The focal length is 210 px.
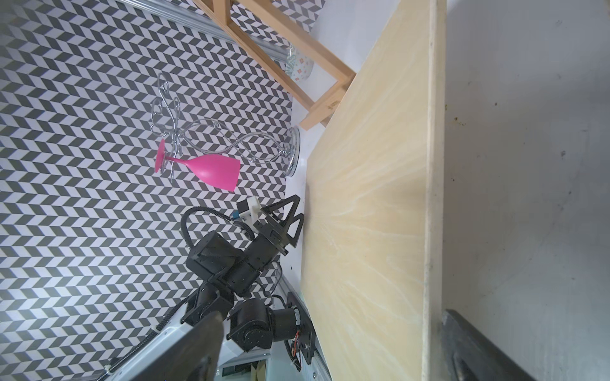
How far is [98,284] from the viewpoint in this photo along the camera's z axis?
58.0 cm

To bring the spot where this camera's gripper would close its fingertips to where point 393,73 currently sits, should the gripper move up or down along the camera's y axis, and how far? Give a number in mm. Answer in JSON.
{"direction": "up", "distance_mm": 122}

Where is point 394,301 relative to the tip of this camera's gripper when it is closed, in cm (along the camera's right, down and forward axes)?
(4.0, -0.1, 1.3)

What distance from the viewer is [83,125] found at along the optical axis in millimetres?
569

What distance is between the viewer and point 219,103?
0.71m

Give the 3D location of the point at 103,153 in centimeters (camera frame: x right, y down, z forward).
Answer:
(-57.9, -10.9, 58.4)

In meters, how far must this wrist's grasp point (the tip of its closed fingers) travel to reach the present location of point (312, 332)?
0.36

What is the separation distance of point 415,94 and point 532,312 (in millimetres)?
142

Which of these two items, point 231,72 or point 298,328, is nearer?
point 298,328

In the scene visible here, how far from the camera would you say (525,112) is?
0.456 ft

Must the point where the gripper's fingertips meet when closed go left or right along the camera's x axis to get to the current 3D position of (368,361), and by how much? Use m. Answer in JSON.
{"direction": "right", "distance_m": 0.034}

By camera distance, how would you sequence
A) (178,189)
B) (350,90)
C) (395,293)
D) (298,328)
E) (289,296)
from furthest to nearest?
(178,189), (289,296), (298,328), (350,90), (395,293)

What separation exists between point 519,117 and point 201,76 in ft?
2.63

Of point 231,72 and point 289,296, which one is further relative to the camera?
point 231,72

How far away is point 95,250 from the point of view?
577 mm

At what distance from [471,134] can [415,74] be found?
0.310ft

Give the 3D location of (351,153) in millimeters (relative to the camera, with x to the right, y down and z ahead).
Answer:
(35, -37, 199)

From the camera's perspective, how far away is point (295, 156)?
624mm

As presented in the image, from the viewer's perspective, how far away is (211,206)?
69.1cm

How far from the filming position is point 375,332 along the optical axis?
0.426 feet

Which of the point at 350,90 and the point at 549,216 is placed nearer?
the point at 549,216

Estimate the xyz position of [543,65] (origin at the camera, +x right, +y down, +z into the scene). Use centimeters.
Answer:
(14.3, -7.7, 13.3)

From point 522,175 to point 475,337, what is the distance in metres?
0.12

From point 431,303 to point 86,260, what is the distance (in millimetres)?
826

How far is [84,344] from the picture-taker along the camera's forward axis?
22.47 inches

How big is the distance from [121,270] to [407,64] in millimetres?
810

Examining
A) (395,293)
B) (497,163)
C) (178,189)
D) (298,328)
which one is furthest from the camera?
(178,189)
